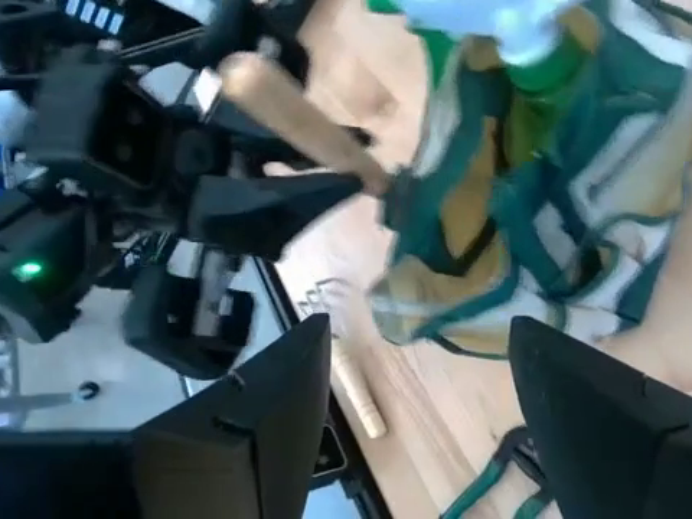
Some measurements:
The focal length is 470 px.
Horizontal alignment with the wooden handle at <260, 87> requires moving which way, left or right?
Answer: left
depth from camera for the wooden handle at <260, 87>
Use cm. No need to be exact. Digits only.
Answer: 15
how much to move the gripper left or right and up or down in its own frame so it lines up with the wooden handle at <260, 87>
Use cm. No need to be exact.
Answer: 5 to the left and 5 up
